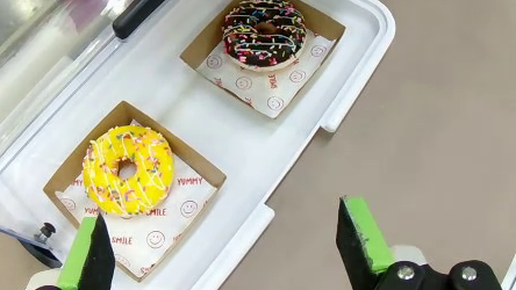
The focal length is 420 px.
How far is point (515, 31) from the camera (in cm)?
46.4
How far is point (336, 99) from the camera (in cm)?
42.3
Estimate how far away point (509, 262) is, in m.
0.338
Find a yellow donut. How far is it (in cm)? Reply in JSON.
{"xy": [140, 145], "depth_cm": 40.8}
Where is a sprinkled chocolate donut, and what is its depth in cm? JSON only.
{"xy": [264, 34], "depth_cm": 45.3}
